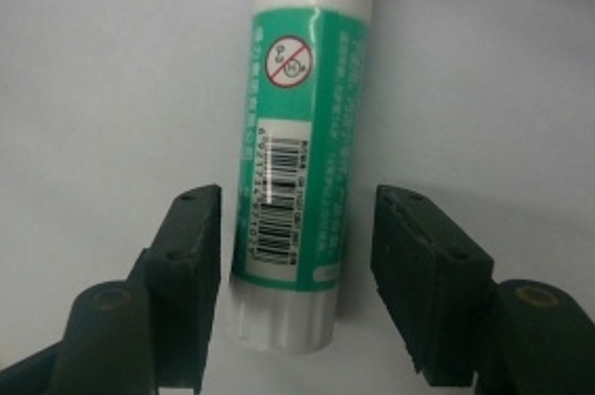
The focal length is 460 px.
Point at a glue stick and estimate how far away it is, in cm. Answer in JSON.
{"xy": [301, 133], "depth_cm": 9.2}
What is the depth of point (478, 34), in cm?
9.9
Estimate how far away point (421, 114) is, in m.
0.105
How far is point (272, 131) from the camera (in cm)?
9.4
